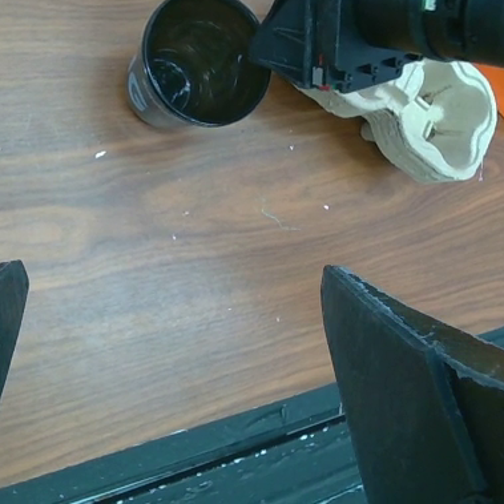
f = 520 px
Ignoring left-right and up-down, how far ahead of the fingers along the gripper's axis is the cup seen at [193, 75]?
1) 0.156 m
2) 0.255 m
2) 0.255 m
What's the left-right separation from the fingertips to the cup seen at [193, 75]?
right by 0.005 m
